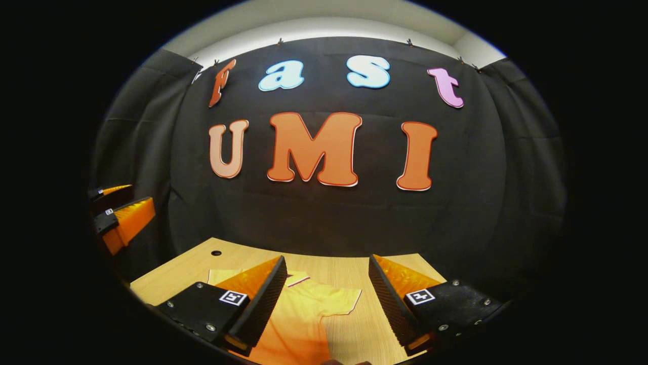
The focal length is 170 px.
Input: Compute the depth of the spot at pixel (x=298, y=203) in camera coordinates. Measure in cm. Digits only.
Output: 63.1
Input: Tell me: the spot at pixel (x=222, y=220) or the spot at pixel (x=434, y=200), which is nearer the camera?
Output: spot at pixel (x=434, y=200)
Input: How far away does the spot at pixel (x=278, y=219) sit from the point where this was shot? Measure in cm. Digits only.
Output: 65.9
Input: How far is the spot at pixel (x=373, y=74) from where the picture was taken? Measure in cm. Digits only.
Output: 50.0
